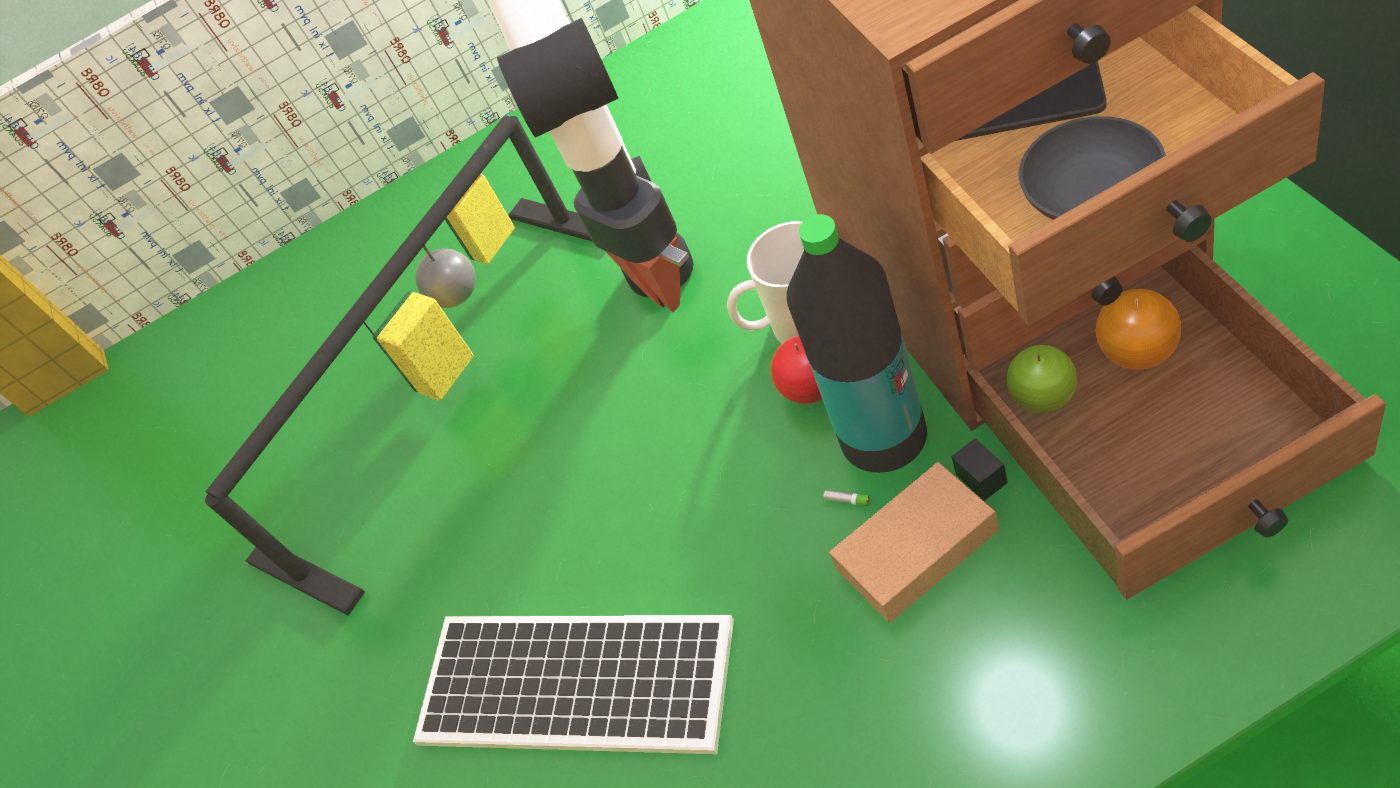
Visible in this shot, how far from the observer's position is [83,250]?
1618mm

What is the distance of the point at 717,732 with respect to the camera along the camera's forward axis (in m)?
1.16

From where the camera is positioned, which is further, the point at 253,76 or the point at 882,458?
the point at 253,76

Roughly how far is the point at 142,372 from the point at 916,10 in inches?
46.50

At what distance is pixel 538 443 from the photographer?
141.7 cm

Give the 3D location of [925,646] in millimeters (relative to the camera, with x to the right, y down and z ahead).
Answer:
(201, 225, 1155)

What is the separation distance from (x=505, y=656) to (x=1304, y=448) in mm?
740

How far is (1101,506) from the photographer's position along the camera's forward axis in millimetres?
1171

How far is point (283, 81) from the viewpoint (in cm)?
159.0

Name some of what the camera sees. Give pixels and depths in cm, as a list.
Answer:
- keyboard (579, 683): 121.4 cm
- sponge (423, 345): 139.5 cm

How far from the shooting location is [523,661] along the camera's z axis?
124.5 centimetres

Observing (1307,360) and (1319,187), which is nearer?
(1307,360)

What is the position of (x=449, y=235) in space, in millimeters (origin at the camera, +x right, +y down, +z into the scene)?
(-320, -203, 1657)

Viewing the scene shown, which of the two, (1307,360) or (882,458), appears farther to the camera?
(882,458)

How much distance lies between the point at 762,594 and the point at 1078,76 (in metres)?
0.54

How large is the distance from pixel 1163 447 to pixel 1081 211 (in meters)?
0.37

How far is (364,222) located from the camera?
172.2 cm

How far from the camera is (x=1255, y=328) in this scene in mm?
1185
